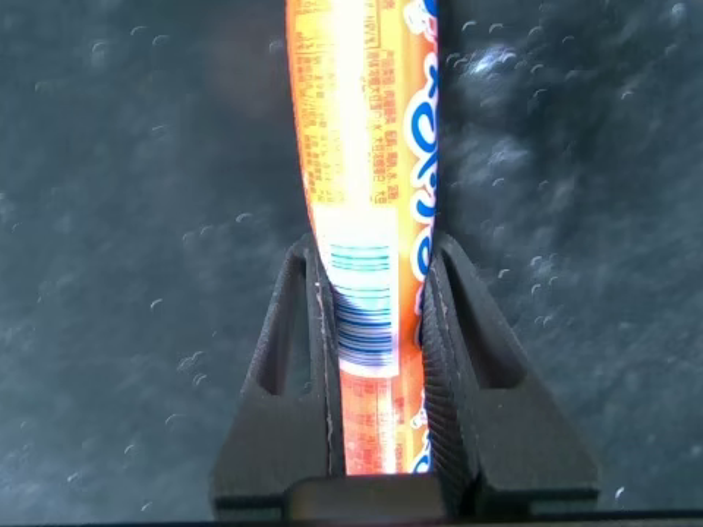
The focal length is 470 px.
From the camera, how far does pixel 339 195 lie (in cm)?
9.0

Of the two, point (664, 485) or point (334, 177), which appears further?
point (664, 485)

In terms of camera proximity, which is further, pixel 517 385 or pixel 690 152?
pixel 690 152

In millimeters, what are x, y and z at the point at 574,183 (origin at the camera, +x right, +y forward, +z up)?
(55, 120, 20)

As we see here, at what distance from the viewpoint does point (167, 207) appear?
118 millimetres

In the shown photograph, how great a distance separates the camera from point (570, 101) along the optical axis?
0.366 ft

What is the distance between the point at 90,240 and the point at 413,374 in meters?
0.09

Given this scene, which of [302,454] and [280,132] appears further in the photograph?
[280,132]

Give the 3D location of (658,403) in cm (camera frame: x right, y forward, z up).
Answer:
(9.5, 15.0, -4.3)

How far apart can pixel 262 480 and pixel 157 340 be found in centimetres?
8.2

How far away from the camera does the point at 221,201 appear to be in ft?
0.39

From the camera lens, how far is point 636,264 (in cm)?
13.0

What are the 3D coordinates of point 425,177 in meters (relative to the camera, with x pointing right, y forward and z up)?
(0.014, 0.092, 0.016)

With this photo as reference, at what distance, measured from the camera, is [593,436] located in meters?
0.15

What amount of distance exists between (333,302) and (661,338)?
0.337 ft

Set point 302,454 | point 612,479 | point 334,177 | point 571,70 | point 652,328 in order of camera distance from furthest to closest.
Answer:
point 612,479 → point 652,328 → point 571,70 → point 334,177 → point 302,454

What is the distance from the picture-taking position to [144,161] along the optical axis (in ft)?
0.37

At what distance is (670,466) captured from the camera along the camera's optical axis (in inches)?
6.35

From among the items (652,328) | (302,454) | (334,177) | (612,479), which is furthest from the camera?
(612,479)

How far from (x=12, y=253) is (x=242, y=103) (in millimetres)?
75

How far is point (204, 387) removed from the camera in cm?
14.1

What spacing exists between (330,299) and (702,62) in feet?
0.33

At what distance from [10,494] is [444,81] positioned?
7.55 inches
